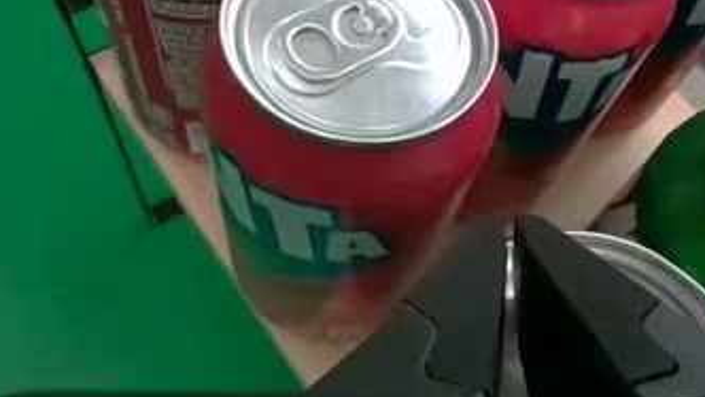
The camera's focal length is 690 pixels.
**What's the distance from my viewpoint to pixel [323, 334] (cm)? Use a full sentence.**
In camera coordinates, pixel [323, 334] has a depth of 21.7 centimetres.

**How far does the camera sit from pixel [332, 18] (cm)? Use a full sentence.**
The distance between the lens and pixel [332, 18] is 13.1 centimetres.

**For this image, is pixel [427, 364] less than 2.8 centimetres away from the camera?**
no

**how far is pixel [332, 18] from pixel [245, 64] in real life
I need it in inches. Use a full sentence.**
distance from pixel [245, 64] to pixel [332, 18] is roughly 0.7 inches

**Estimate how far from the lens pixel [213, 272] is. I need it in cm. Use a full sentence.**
Measured from the camera, pixel [213, 272] is 39.0 centimetres away.

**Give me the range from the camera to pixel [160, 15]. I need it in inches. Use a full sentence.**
Along the camera's viewing axis, pixel [160, 15] is 6.9 inches out.

